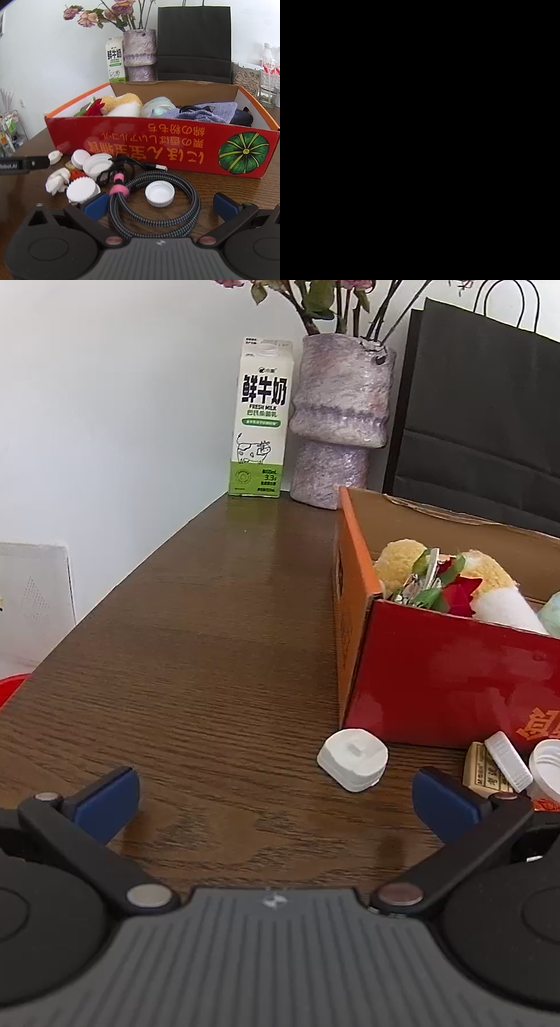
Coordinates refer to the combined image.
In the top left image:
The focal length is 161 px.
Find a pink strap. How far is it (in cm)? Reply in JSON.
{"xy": [118, 187], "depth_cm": 14.5}
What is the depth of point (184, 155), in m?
0.181
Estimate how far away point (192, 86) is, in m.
0.340
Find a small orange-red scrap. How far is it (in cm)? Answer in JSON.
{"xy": [77, 173], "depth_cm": 18.1}
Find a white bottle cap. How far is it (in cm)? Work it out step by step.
Position in the image: (159, 193)
Edges: (145, 194), (174, 194)
Size in the image = 174 - 145 = 29 px
Real size ~ 3.0 cm
Distance = focal length * real size / size in the image = 161 * 3.0 / 29 = 16.7 cm
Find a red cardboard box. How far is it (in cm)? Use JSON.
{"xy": [161, 148], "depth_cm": 18.3}
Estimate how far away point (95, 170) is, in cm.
18.4
